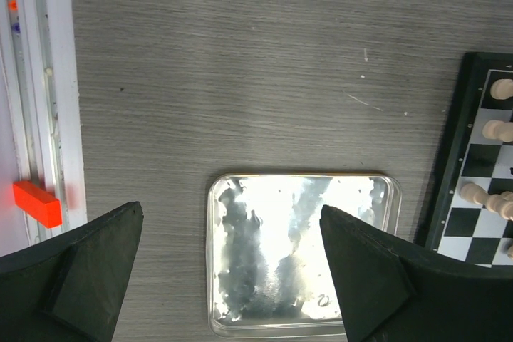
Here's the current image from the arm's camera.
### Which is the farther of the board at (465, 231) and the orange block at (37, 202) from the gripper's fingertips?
the board

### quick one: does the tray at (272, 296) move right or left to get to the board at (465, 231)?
right

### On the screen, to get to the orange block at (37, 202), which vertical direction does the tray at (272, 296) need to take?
up

